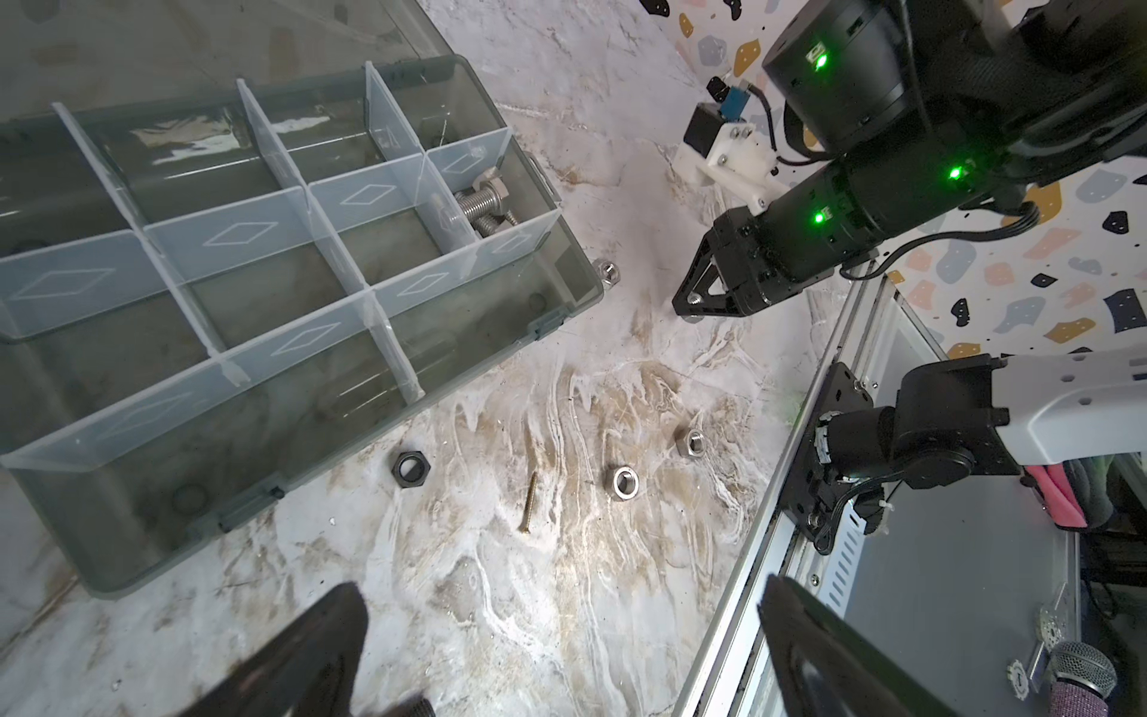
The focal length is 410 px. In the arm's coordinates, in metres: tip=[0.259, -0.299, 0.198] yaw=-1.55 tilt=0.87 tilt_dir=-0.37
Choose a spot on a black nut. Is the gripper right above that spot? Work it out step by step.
Black nut: at (412, 466)
Spot straight below the gripper: (439, 555)
Offset right in the image ~ -0.021 m
Offset up in the image ~ 0.050 m
Image right, in the arm's axes = (cos(yaw), sin(yaw)) = (cos(-1.55), sin(-1.55)) = (0.021, -1.000)
Image up, in the arm's axes = (-sin(yaw), cos(yaw)) = (1.000, 0.021)
Move = offset right * image right + offset up * image up = -0.021 * (0.021, -1.000) + 0.050 * (1.000, 0.021) = (0.050, 0.022) m
New position = tip + move = (0.259, -0.299) + (0.050, 0.022) = (0.309, -0.277) m
Length of the move = sqrt(0.050**2 + 0.022**2) = 0.055 m
Lined up (within 0.02 m)? 0.055 >= 0.02, so no
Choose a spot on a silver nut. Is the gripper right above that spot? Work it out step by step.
Silver nut: at (690, 439)
Spot straight below the gripper: (439, 555)
Offset right in the image ~ 0.208 m
Offset up in the image ~ 0.082 m
Image right, in the arm's axes = (cos(yaw), sin(yaw)) = (cos(-1.55), sin(-1.55)) = (0.021, -1.000)
Image up, in the arm's axes = (-sin(yaw), cos(yaw)) = (1.000, 0.021)
Move = offset right * image right + offset up * image up = 0.208 * (0.021, -1.000) + 0.082 * (1.000, 0.021) = (0.086, -0.206) m
New position = tip + move = (0.259, -0.299) + (0.086, -0.206) = (0.345, -0.505) m
Length of the move = sqrt(0.086**2 + (-0.206)**2) = 0.223 m
Lined up (within 0.02 m)? 0.223 >= 0.02, so no
